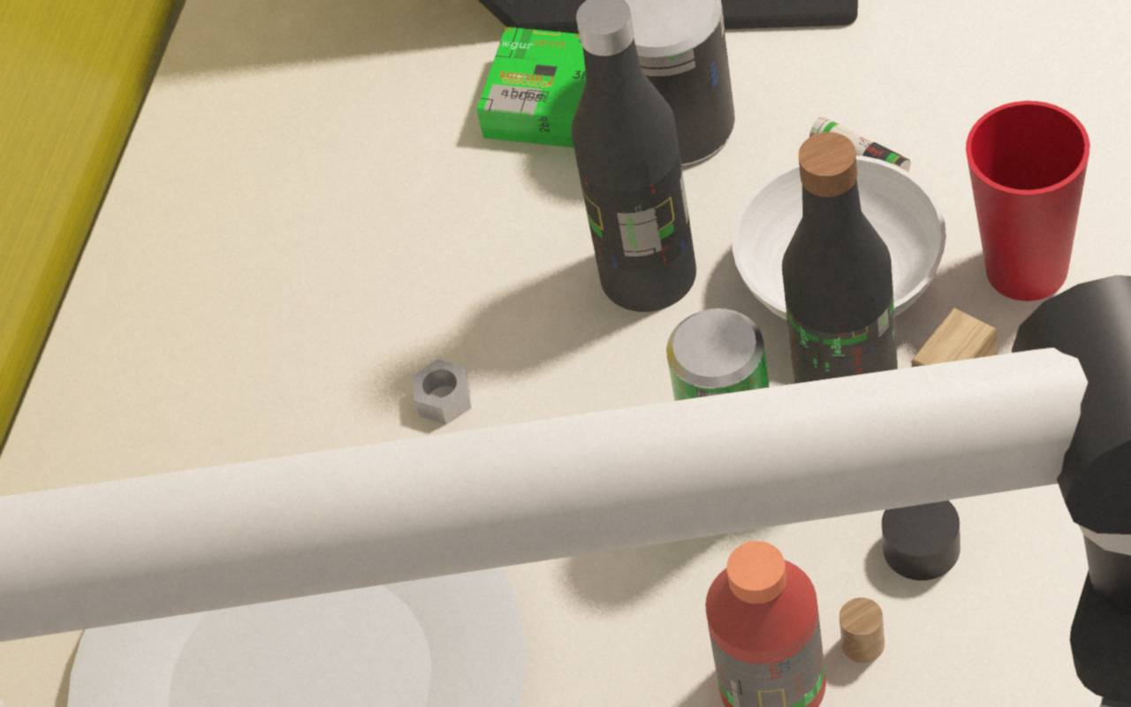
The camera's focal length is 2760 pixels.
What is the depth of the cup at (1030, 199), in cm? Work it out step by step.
True size ≈ 6.1 cm
Edge pixels: (976, 209), (1082, 191)
Size in the image = √((1082 − 976)² + (209 − 191)²) = 108 px
Depth = focal length × true size ÷ size in the image = 2760 × 6.1 ÷ 108 = 155.9 cm
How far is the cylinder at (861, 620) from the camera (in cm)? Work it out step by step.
True size ≈ 3.7 cm
Edge pixels: (859, 597), (865, 662)
Size in the image = √((865 − 859)² + (662 − 597)²) = 65 px
Depth = focal length × true size ÷ size in the image = 2760 × 3.7 ÷ 65 = 157.1 cm
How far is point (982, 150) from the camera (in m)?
1.60
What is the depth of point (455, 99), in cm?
180.7
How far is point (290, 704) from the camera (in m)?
1.55
